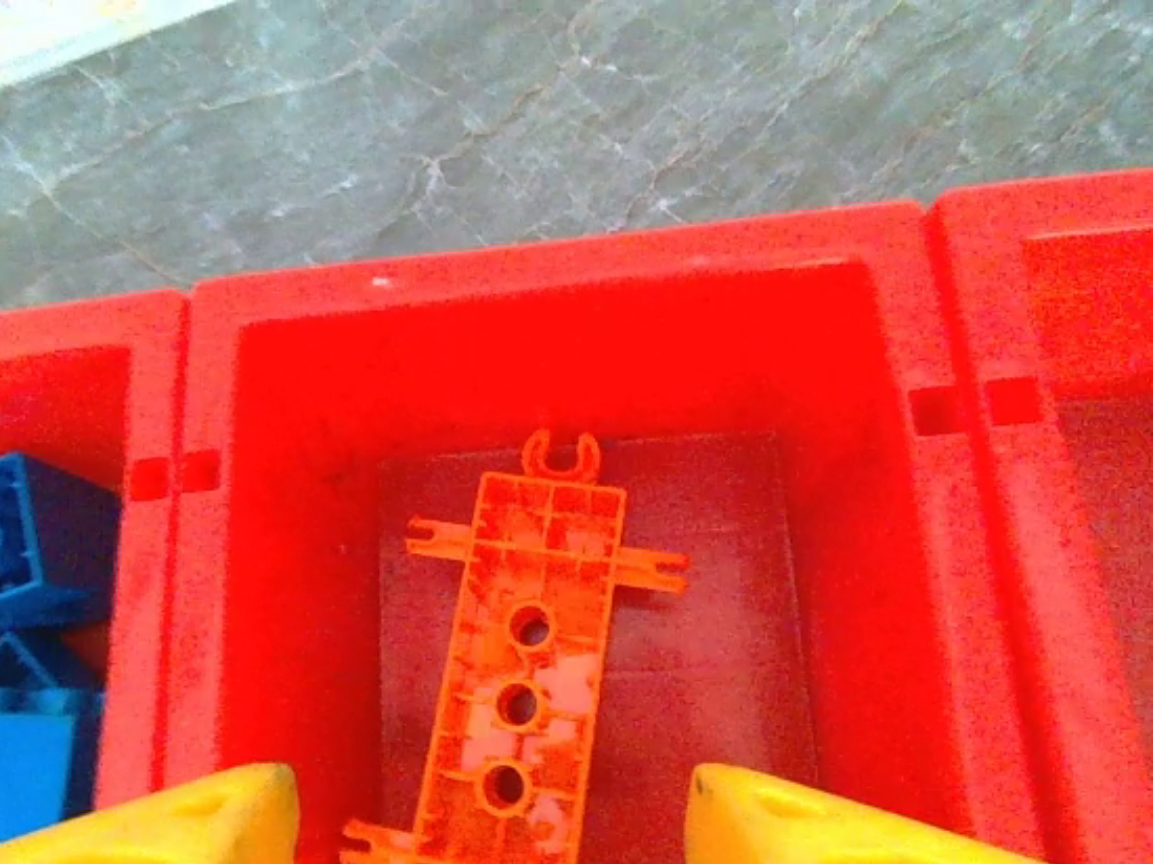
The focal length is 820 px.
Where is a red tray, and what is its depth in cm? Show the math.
Location: (1042, 263)
Edge pixels: (1041, 181), (1041, 808)
Size in the image = 808 - 181 = 627 px
Actual size ≈ 8.9 cm
Depth = focal length * actual size / size in the image = 820 * 8.9 / 627 = 11.6 cm
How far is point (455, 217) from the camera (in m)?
0.23
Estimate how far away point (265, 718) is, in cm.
13.4
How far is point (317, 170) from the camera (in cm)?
23.9
